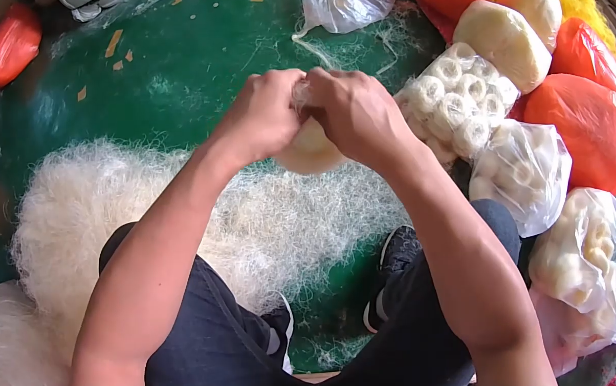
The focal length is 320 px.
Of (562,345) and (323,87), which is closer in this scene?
(323,87)

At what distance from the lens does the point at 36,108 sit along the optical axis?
928 mm

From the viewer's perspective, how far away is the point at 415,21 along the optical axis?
38.94 inches

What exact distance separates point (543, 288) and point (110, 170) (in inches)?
47.61

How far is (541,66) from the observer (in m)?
0.75

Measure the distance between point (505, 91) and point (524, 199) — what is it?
0.32 m

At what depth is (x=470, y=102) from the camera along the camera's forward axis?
74.3 cm

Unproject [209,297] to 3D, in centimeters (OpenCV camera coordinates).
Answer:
(-12.0, 12.9, 36.0)

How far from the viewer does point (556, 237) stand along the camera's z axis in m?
0.68

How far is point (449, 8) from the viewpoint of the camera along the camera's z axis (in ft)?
2.86

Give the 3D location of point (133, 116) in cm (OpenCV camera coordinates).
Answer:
(-58.4, -25.7, 91.7)

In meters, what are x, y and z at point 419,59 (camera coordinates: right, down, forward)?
(0.386, -0.452, 0.962)

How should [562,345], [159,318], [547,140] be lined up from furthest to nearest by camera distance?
[562,345] → [547,140] → [159,318]

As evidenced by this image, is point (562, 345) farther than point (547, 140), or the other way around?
point (562, 345)

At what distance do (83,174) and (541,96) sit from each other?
136.1 centimetres

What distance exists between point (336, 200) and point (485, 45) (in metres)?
0.69

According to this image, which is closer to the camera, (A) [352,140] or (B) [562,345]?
(A) [352,140]

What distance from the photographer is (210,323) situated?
0.34 metres

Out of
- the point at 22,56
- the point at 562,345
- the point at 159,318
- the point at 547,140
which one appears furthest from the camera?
the point at 22,56

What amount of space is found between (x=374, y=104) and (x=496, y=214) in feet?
0.69

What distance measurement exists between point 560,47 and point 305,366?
1.38m

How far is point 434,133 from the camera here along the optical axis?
825 millimetres

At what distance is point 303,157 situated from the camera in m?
0.38
